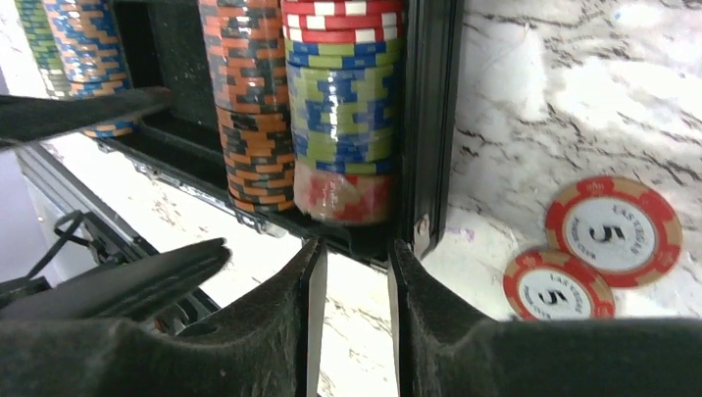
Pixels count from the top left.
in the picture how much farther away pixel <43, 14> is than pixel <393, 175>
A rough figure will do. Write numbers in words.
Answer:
One hundred eight millimetres.
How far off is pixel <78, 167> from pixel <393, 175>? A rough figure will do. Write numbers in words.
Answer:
Four hundred twenty-nine millimetres.
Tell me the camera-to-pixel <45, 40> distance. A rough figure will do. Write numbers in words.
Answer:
Two hundred sixty-one millimetres.
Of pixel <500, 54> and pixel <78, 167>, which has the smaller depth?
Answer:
Pixel <500, 54>.
